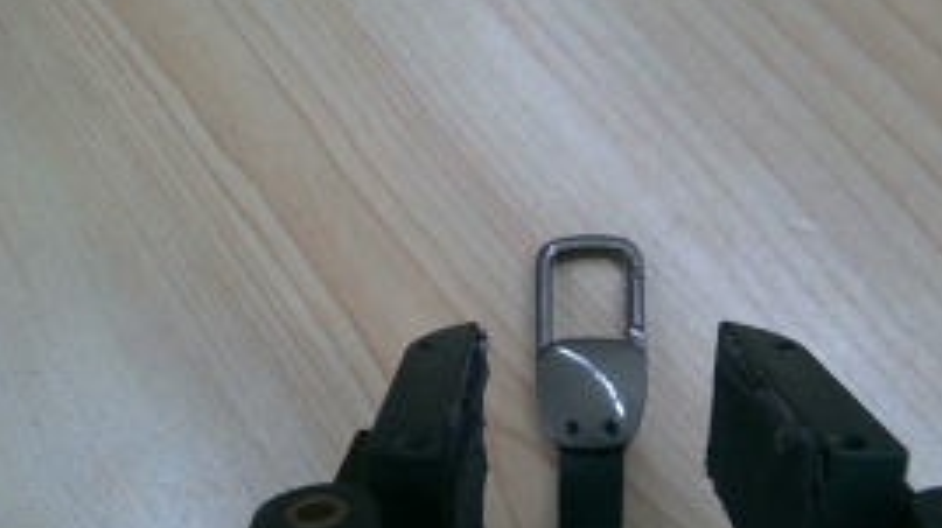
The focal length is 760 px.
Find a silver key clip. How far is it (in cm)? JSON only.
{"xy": [590, 368], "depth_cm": 14.2}
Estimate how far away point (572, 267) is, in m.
0.156
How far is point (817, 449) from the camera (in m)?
0.074
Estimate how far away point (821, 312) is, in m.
0.150
